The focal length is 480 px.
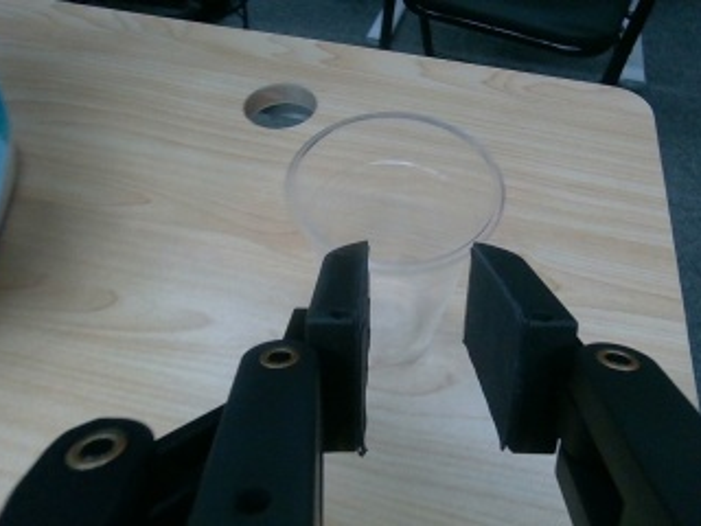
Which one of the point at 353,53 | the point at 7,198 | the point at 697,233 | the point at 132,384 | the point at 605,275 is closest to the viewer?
the point at 132,384

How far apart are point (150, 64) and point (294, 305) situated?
0.241 metres

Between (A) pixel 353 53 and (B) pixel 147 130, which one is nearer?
(B) pixel 147 130

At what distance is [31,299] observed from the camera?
24.0 centimetres

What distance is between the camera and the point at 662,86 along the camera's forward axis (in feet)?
4.356

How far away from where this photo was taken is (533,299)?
0.079 meters

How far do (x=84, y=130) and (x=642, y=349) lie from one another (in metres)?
0.349

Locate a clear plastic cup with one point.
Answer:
(397, 209)

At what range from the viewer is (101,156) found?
30.0 cm

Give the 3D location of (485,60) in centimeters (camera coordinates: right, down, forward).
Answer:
(37.3, -56.0, 129.5)

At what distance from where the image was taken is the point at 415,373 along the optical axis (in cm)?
21.3

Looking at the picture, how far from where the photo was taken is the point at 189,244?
10.15 inches

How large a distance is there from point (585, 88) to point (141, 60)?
328 mm

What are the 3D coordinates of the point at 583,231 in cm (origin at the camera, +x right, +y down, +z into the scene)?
(12.9, -1.8, 25.7)

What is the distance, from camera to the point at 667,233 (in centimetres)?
25.5

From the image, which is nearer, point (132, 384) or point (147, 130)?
point (132, 384)

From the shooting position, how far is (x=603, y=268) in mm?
243

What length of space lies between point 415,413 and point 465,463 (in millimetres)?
28
